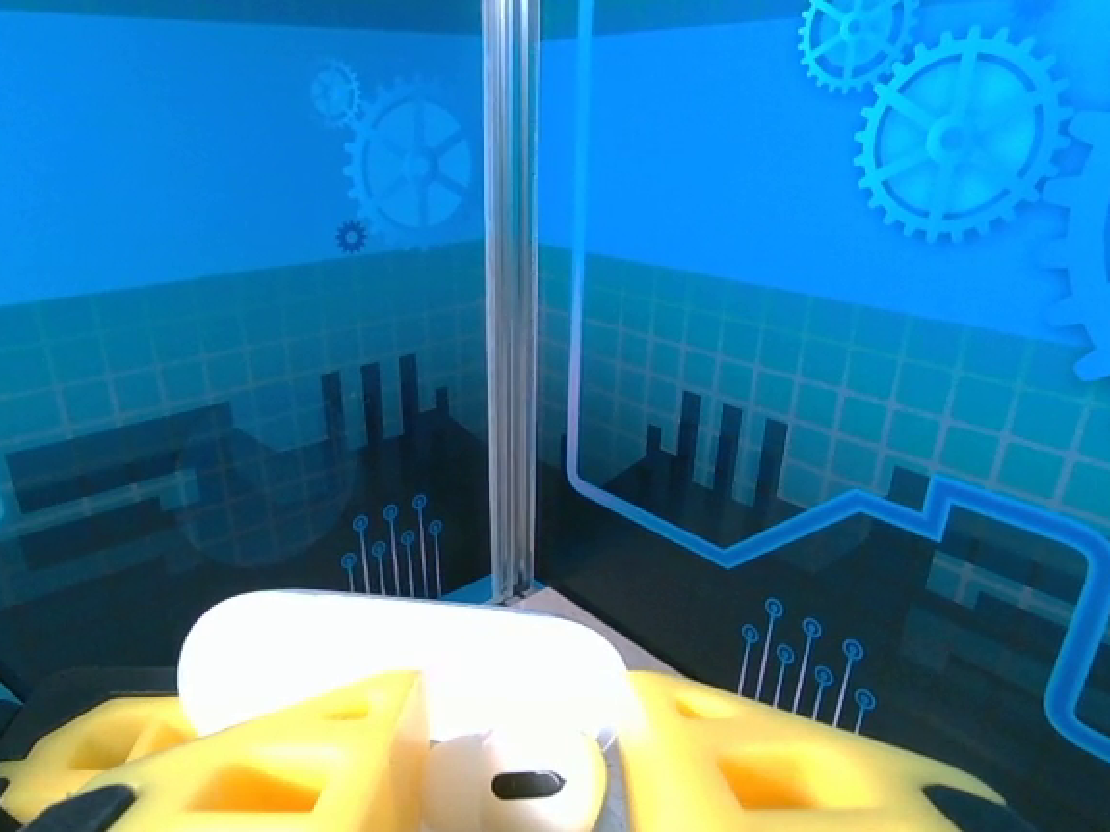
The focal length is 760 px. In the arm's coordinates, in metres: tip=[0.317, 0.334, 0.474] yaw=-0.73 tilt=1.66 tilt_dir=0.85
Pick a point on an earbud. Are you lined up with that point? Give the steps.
Earbud: pixel (517, 790)
Where the gripper would land, going straight down: (520, 708)
Offset right in the image: about 0.000 m
Offset up in the image: about -0.008 m
Image right, in the arm's axes = (cos(yaw), sin(yaw)) = (cos(-0.73), sin(-0.73)) = (0.745, -0.667)
Image up, in the arm's axes = (-sin(yaw), cos(yaw)) = (0.667, 0.745)
Move = offset right * image right + offset up * image up = 0.000 * (0.745, -0.667) + (-0.008) * (0.667, 0.745) = (-0.005, -0.006) m
New position = tip + move = (0.317, 0.334) + (-0.005, -0.006) = (0.312, 0.328) m
Distance to move = sqrt((-0.005)^2 + (-0.006)^2) = 0.008 m
Lined up (within 0.02 m)? 0.008 < 0.02, so yes
